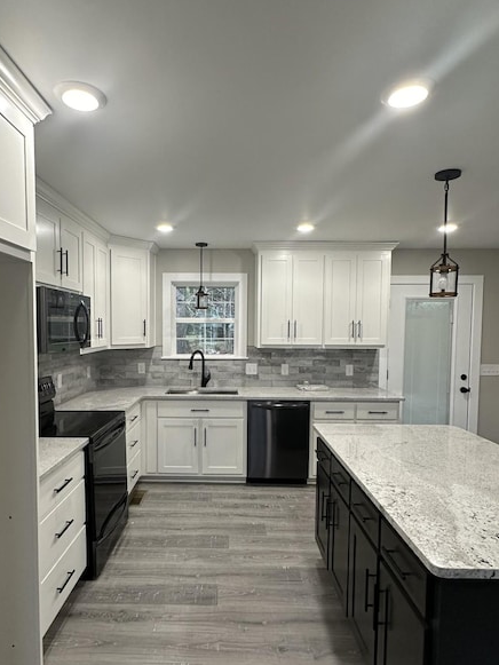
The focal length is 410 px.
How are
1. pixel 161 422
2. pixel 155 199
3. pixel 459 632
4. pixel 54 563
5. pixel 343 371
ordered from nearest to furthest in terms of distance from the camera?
pixel 459 632 → pixel 54 563 → pixel 155 199 → pixel 161 422 → pixel 343 371

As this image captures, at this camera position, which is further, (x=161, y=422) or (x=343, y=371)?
(x=343, y=371)

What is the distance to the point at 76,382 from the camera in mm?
3842

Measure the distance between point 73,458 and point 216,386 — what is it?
2.60 m

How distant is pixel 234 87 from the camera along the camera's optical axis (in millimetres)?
1606

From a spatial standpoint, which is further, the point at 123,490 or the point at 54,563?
the point at 123,490

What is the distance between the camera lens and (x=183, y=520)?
3307 mm

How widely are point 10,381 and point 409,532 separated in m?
1.55

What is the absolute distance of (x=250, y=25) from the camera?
129 cm

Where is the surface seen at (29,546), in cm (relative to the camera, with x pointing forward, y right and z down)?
(159, -91, 88)

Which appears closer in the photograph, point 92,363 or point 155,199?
point 155,199

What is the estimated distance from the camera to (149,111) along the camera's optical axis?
175 centimetres

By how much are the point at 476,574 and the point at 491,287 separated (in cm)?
446

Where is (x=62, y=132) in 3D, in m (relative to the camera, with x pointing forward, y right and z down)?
(1.90, -0.88, -0.93)

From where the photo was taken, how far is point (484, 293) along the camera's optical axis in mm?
4910

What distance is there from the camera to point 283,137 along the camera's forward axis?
79.6 inches

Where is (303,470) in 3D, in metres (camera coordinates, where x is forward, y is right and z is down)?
(4.13, 0.53, 1.40)

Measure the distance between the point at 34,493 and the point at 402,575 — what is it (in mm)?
1419

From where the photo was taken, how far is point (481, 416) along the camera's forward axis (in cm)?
493

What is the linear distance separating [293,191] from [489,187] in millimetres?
1242

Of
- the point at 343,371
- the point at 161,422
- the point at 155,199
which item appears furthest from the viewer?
the point at 343,371

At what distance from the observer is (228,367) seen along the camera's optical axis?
15.6 ft

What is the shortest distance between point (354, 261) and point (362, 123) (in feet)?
8.60
